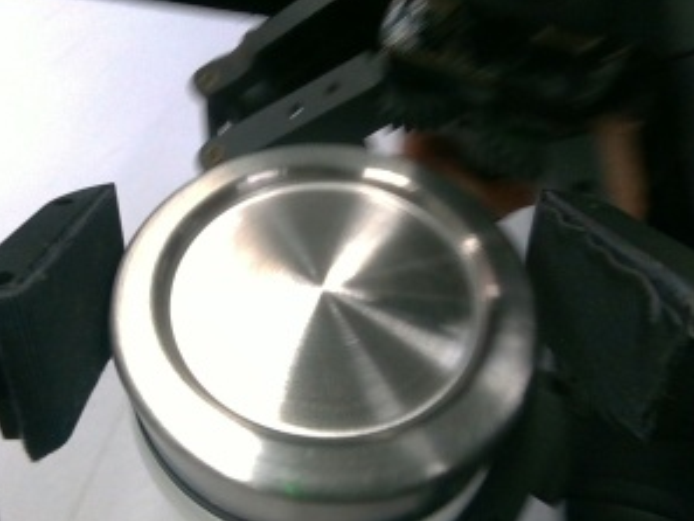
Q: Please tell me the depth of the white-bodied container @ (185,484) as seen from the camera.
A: Around 8.3 centimeters.
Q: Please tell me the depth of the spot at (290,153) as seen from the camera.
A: Around 9.9 centimeters.
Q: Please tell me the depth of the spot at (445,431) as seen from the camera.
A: Around 8.2 centimeters.
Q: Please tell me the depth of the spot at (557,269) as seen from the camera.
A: Around 9.4 centimeters.
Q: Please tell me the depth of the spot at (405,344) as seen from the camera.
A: Around 9.0 centimeters.
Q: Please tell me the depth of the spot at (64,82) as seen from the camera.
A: Around 38.8 centimeters.
